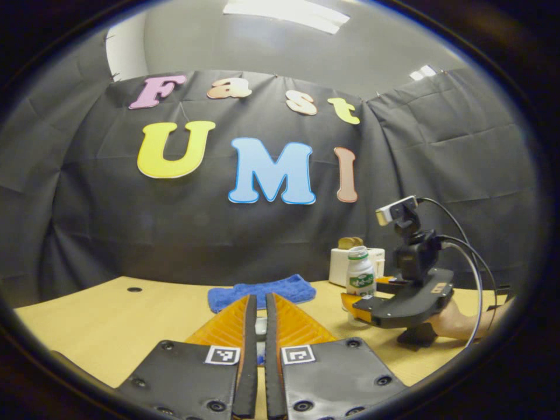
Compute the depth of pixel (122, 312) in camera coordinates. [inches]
approx. 11.3 in
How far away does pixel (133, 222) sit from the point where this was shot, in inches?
approx. 23.0 in
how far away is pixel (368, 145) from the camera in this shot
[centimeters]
approx. 101.5 cm
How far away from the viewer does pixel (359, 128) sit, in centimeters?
approx. 104.2 cm
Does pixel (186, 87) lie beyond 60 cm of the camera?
yes
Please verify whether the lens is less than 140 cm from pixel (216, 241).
yes
